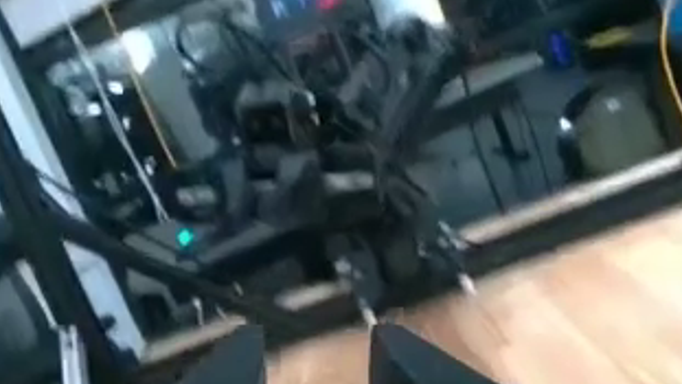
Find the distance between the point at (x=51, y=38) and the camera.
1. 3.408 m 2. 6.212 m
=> 1.
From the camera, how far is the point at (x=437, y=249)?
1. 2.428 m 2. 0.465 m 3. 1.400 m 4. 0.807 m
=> 4.
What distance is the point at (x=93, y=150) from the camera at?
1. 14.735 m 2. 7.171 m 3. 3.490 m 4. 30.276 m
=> 3.
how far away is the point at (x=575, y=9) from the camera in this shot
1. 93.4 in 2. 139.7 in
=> 2.
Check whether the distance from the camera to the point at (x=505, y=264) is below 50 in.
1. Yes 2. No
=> 1.
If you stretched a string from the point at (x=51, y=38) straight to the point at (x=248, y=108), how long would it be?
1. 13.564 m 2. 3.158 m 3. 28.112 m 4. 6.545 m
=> 2.
